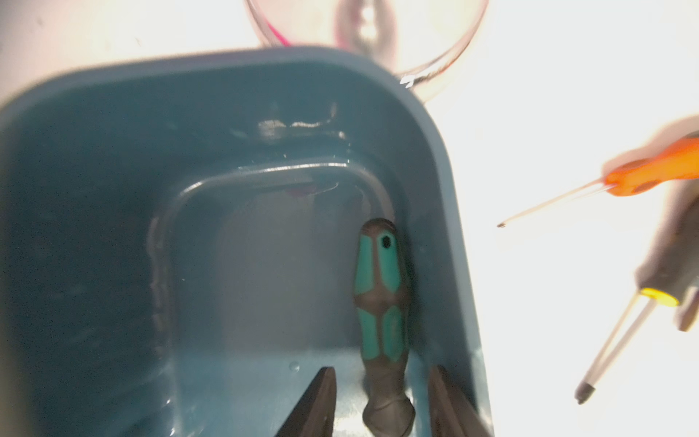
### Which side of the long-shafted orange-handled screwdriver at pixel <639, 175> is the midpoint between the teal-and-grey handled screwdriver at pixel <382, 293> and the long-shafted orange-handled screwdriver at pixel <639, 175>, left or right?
left

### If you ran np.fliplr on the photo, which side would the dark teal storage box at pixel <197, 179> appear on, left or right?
right

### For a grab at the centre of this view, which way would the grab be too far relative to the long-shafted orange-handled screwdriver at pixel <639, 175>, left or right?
left

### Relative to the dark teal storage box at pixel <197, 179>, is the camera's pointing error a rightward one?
yes

